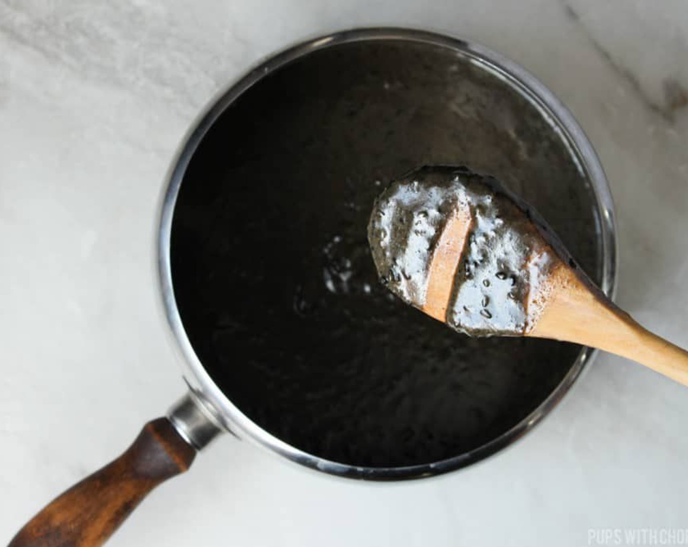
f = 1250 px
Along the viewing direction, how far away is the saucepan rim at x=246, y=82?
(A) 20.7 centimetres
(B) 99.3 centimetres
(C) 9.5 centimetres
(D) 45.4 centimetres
(D)
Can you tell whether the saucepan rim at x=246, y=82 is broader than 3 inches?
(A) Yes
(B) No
(A)
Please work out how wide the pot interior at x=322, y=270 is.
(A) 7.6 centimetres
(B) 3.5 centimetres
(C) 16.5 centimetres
(C)
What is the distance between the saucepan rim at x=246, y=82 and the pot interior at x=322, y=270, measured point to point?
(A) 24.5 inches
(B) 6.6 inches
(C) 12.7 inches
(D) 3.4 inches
(D)
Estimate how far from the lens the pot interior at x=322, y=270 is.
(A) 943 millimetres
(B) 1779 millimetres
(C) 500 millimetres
(C)
